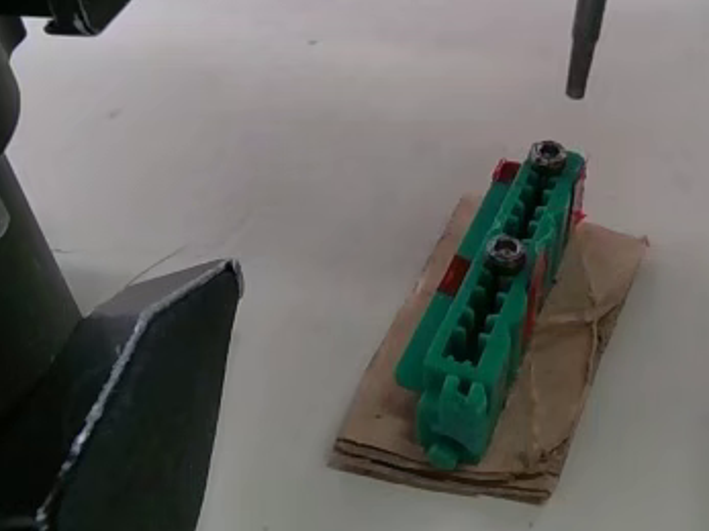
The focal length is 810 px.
The spot at (264, 454) and the spot at (691, 43): which one is nearer to the camera?
The spot at (264, 454)
Camera distance of the small green block at pixel (495, 299)?
0.100 meters
Let me check the distance from the spot at (352, 35) to the small green block at pixel (495, 299).
0.092 meters
Based on this photo, what's the distance between the spot at (413, 39) and the spot at (142, 295)?
0.103 meters
